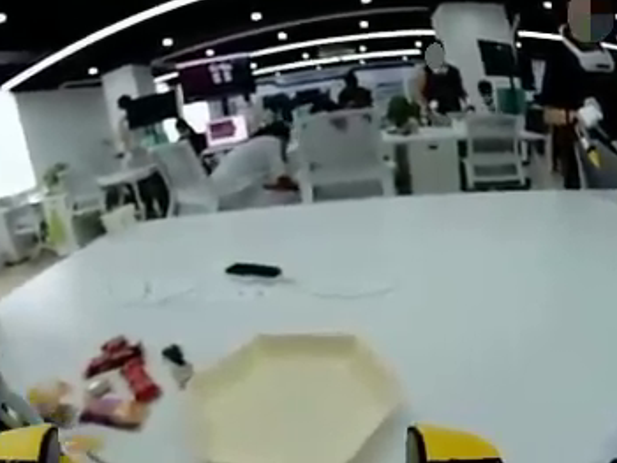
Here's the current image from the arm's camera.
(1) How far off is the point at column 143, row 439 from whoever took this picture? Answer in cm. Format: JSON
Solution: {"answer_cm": 31.6}
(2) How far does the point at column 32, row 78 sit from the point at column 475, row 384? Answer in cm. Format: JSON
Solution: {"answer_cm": 657.7}
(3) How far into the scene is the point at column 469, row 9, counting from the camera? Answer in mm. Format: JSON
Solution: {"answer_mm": 4483}
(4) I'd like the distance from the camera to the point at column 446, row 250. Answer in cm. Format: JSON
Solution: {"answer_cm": 69.5}
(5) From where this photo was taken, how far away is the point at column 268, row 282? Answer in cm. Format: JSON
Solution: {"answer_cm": 65.7}
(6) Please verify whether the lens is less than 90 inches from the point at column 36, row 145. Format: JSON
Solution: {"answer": false}
